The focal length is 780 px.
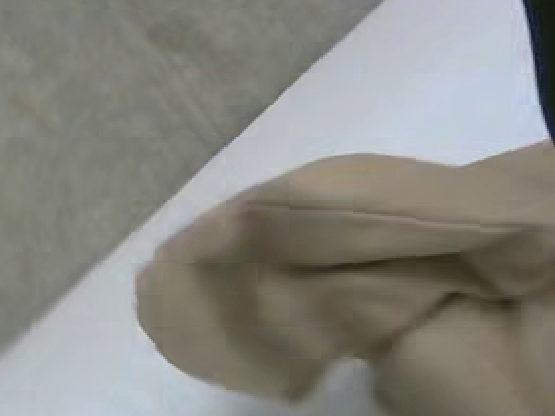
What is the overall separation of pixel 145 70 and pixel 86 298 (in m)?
0.20

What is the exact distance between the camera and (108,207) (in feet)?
2.15

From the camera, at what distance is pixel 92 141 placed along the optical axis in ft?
2.10

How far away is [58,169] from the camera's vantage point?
0.63m

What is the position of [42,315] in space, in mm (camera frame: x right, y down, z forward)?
(-196, 91, 644)

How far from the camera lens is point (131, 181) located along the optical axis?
661mm

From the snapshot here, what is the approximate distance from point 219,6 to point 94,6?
113 millimetres

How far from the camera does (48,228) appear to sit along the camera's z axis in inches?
24.99

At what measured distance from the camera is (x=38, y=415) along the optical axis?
54.9cm

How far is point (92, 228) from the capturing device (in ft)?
2.14

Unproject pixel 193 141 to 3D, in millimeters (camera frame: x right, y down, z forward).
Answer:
(-75, -58, 681)

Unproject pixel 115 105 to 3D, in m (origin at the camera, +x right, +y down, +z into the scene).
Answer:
(-0.136, -0.086, 0.643)

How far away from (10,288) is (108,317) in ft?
0.32

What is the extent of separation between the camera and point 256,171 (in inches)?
24.75

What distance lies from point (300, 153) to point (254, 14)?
0.509 feet

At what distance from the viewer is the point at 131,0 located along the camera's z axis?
2.078ft
